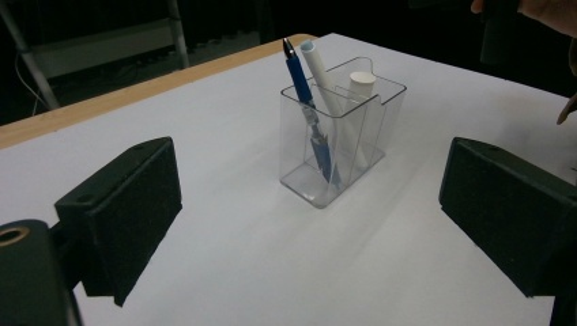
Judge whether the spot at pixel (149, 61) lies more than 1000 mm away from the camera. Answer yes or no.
Yes
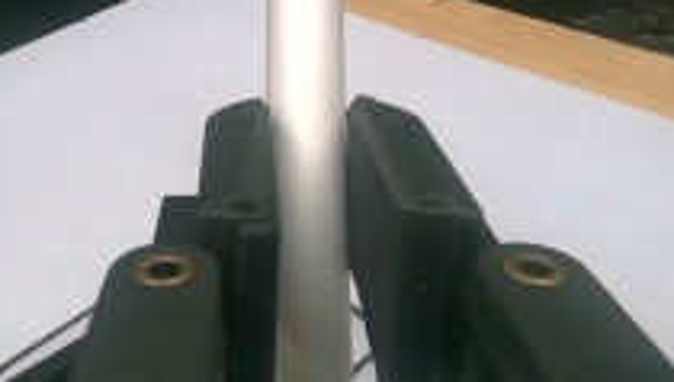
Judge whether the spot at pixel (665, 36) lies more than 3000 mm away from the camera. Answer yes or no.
No
